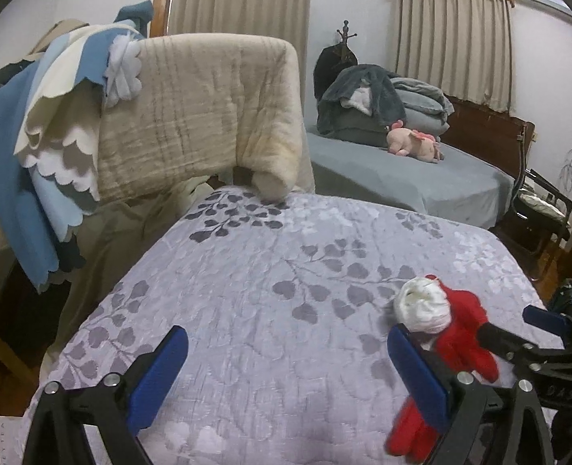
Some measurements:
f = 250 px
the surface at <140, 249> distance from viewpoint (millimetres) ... 1097
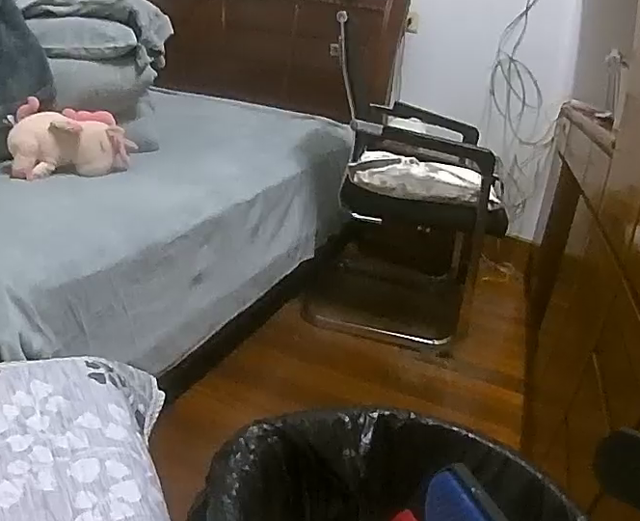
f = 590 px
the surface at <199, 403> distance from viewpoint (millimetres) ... 1340
